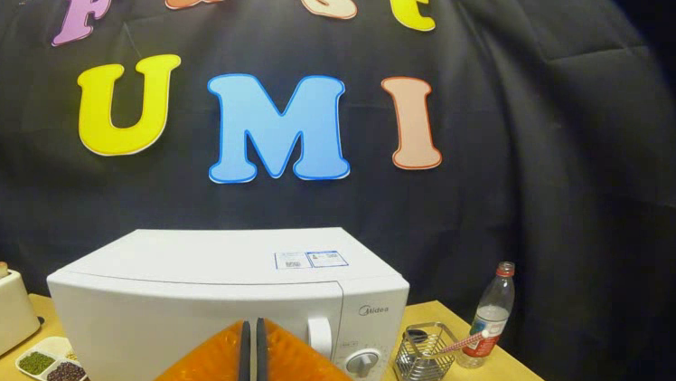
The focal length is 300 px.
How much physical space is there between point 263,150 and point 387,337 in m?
0.524

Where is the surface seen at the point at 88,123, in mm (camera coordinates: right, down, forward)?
(-610, -213, 532)

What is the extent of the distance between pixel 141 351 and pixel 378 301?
0.812 feet

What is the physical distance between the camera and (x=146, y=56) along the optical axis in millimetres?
582

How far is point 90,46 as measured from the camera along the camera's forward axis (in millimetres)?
524

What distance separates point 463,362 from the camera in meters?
0.388

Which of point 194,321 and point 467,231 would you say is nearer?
point 194,321

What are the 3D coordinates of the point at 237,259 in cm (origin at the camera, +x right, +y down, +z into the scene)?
(-11.5, 9.2, 32.1)

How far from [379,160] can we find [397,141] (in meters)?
0.078

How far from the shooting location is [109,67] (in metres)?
0.548

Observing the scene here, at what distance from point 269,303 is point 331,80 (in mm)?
633

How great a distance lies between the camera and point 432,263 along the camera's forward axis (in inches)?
29.65

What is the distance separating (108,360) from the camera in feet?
0.659

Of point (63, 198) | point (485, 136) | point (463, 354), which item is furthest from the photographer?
point (485, 136)

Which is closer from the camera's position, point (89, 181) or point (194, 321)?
point (194, 321)

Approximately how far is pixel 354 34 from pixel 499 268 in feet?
2.397

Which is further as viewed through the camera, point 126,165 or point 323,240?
point 126,165

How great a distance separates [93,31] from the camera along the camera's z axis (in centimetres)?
52.4

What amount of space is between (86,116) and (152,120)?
0.658 feet

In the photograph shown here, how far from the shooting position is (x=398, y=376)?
1.222 feet

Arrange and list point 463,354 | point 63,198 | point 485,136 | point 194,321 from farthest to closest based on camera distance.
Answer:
point 485,136, point 63,198, point 463,354, point 194,321

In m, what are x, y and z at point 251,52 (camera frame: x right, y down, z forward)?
(-0.194, -0.403, 0.653)

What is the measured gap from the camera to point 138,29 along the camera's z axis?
1.881ft
